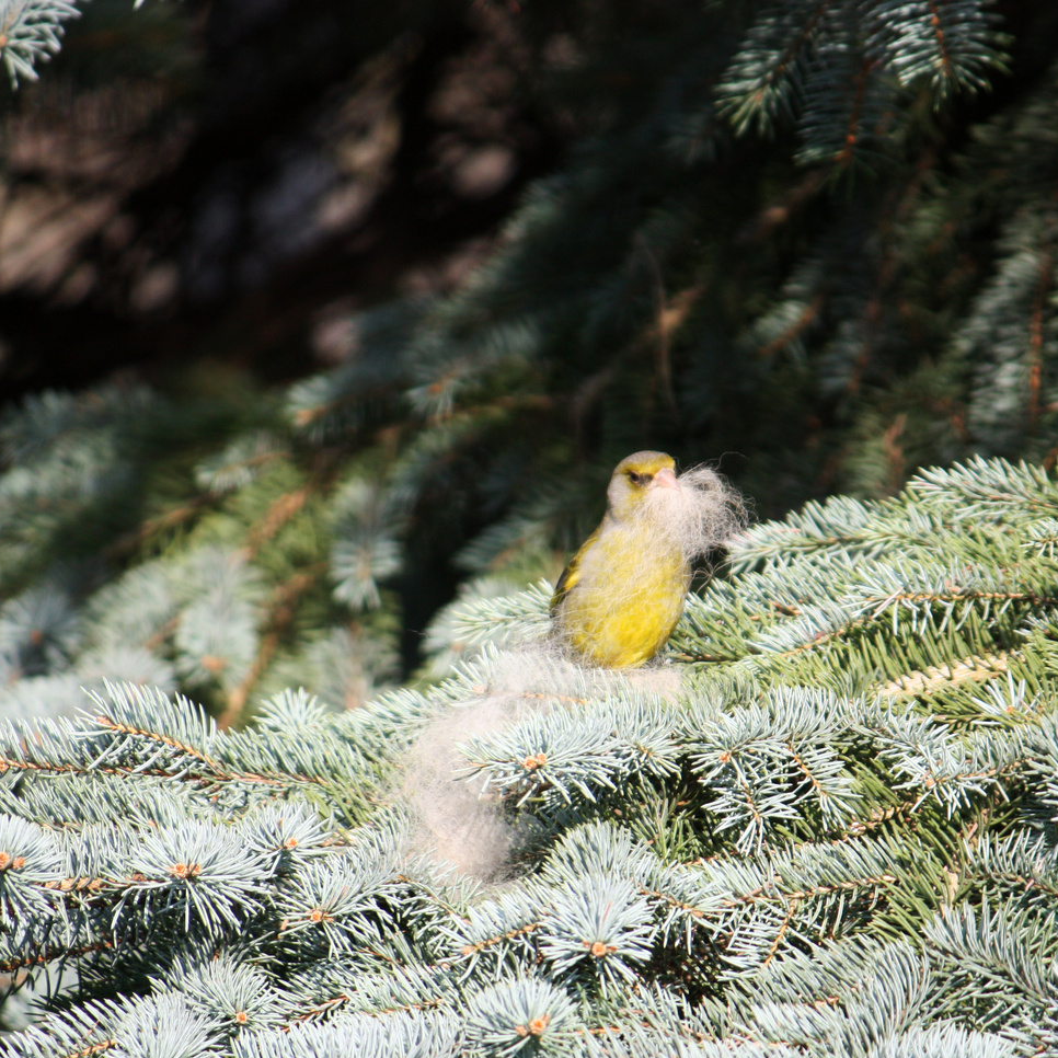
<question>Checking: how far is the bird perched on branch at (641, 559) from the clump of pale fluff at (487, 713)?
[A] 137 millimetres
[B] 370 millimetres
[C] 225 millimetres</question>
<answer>[A] 137 millimetres</answer>
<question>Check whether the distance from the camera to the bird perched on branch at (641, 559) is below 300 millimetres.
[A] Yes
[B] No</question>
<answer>[B] No</answer>
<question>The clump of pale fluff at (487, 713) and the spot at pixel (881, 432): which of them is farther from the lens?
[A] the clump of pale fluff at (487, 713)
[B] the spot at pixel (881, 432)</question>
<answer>[B] the spot at pixel (881, 432)</answer>
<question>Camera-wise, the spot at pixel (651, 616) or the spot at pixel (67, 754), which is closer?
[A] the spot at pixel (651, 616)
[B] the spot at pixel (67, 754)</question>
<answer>[B] the spot at pixel (67, 754)</answer>
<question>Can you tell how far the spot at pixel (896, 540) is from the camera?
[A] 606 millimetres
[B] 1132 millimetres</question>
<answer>[A] 606 millimetres</answer>
